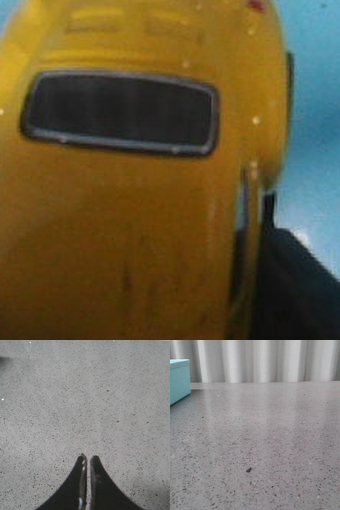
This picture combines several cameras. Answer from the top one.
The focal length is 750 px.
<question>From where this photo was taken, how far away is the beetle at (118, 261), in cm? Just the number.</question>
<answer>9.3</answer>
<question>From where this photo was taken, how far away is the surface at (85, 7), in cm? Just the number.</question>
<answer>10.6</answer>
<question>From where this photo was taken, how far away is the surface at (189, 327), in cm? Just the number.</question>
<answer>9.5</answer>
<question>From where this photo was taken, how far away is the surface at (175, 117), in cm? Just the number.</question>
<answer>9.8</answer>
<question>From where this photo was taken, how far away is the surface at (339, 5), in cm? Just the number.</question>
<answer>21.3</answer>
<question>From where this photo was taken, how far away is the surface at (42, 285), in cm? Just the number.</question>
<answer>9.3</answer>
